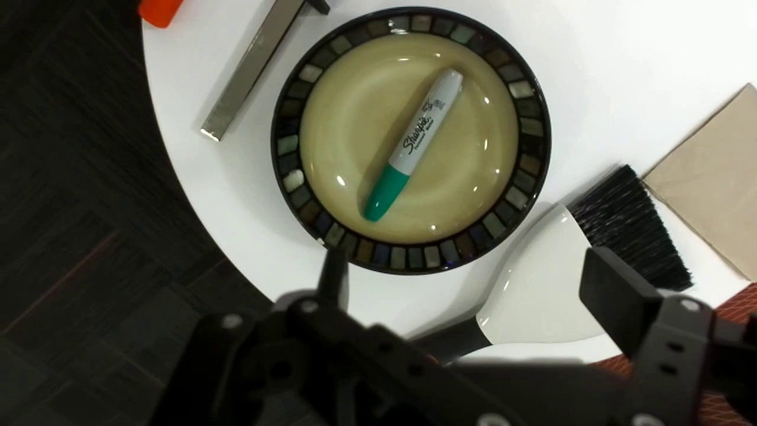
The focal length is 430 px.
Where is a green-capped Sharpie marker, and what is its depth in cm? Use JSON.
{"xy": [413, 145], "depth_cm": 34.3}
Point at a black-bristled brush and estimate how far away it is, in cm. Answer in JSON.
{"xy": [541, 287], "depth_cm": 42.3}
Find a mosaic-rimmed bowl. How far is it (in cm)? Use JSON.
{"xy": [352, 113], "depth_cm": 34.3}
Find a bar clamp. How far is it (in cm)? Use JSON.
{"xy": [251, 67], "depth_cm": 32.8}
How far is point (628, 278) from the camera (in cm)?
13.2
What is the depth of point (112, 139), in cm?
108.8
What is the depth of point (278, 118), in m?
0.300
